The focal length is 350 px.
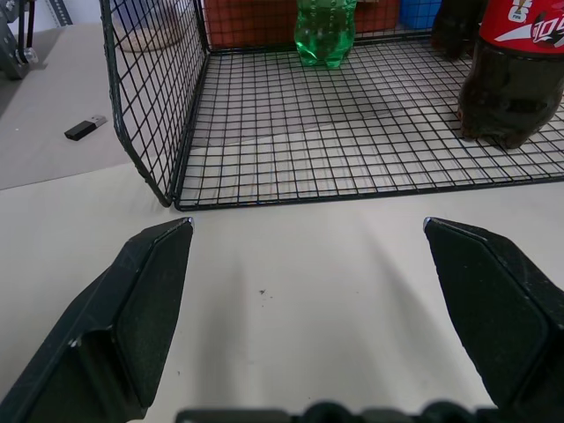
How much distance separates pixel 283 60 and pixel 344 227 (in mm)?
267

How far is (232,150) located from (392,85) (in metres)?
0.171

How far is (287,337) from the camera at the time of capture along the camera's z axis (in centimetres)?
16.3

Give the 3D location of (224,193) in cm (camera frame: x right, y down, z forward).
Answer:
(-3.9, -1.3, 23.8)

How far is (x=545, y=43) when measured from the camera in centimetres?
18.8

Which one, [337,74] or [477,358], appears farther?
[337,74]

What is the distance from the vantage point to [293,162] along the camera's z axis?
25.6cm

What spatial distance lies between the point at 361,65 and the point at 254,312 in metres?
0.305

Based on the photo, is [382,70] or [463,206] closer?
[463,206]

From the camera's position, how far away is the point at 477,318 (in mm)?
78

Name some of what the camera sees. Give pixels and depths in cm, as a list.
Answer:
- small black stick (85, 129): 30.3 cm

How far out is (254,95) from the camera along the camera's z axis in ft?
1.108

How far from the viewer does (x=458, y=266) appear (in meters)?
0.087

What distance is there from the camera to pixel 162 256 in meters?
0.078

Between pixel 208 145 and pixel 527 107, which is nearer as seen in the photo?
pixel 527 107

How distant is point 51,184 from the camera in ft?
0.867

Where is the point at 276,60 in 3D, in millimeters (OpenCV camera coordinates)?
(-7, -176, 400)

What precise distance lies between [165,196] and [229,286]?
83 mm
